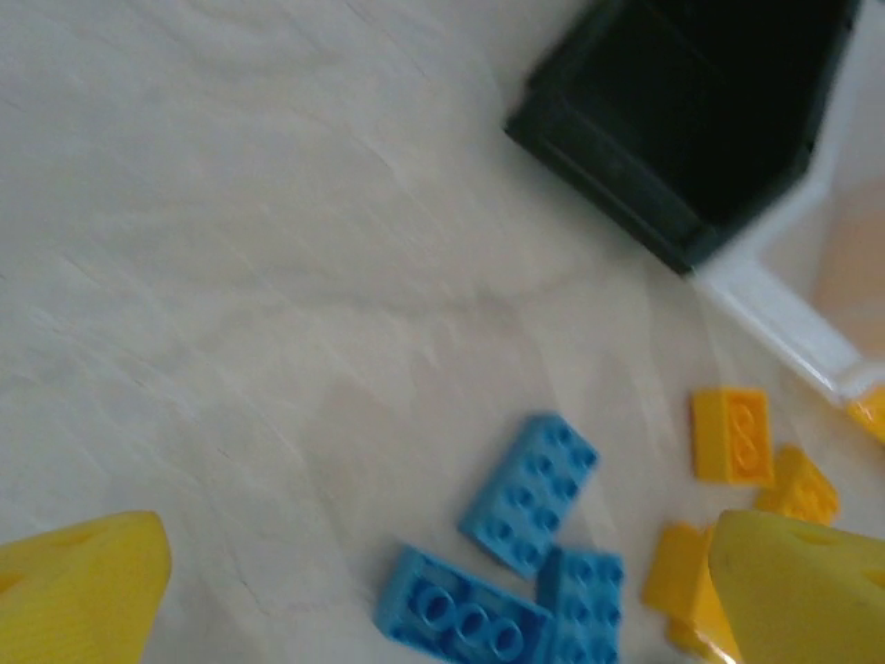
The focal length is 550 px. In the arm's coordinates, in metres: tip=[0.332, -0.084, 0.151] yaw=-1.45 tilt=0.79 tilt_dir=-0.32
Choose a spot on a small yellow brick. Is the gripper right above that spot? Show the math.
Small yellow brick: pixel (733, 439)
Where the gripper would land: (302, 501)
Error right in the image ≈ 0.212 m
Error up in the image ≈ 0.026 m
Image right, in the arm's axes = (cos(yaw), sin(yaw)) = (cos(-1.45), sin(-1.45)) = (0.121, -0.993)
Image up, in the arm's axes = (-sin(yaw), cos(yaw)) = (0.993, 0.121)
Move = error right × image right + error up × image up = 0.212 × (0.121, -0.993) + 0.026 × (0.993, 0.121) = (0.051, -0.207) m
Target = tip + move = (0.332, -0.084) + (0.051, -0.207) = (0.383, -0.291) m
Distance to move = √(0.051² + (-0.207)²) = 0.213 m
Lined up (within 0.02 m)? 0.213 ≥ 0.02, so no
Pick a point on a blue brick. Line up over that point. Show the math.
Blue brick: pixel (520, 508)
Where the gripper would land: (302, 501)
Error right in the image ≈ 0.083 m
Error up in the image ≈ -0.004 m
Image right, in the arm's axes = (cos(yaw), sin(yaw)) = (cos(-1.45), sin(-1.45)) = (0.121, -0.993)
Image up, in the arm's axes = (-sin(yaw), cos(yaw)) = (0.993, 0.121)
Move = error right × image right + error up × image up = 0.083 × (0.121, -0.993) + (-0.004) × (0.993, 0.121) = (0.006, -0.083) m
Target = tip + move = (0.332, -0.084) + (0.006, -0.083) = (0.338, -0.167) m
Distance to move = √(0.006² + (-0.083)²) = 0.083 m
Lined up already (within 0.02 m)? 0.083 ≥ 0.02, so no
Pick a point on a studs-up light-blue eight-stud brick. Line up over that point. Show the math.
Studs-up light-blue eight-stud brick: pixel (578, 581)
Where the gripper would land: (302, 501)
Error right in the image ≈ 0.111 m
Error up in the image ≈ -0.034 m
Image right, in the arm's axes = (cos(yaw), sin(yaw)) = (cos(-1.45), sin(-1.45)) = (0.121, -0.993)
Image up, in the arm's axes = (-sin(yaw), cos(yaw)) = (0.993, 0.121)
Move = error right × image right + error up × image up = 0.111 × (0.121, -0.993) + (-0.034) × (0.993, 0.121) = (-0.020, -0.114) m
Target = tip + move = (0.332, -0.084) + (-0.020, -0.114) = (0.312, -0.198) m
Distance to move = √((-0.020)² + (-0.114)²) = 0.116 m
Lined up already (within 0.02 m)? 0.116 ≥ 0.02, so no
